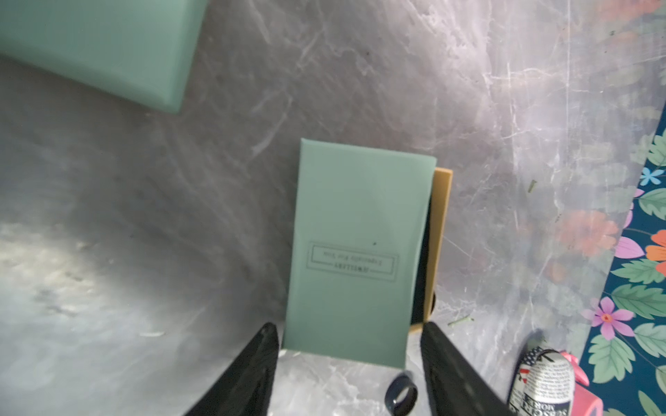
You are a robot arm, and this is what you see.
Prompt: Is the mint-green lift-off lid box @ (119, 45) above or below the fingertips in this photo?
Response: above

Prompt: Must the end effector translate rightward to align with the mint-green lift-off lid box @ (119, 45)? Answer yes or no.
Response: no

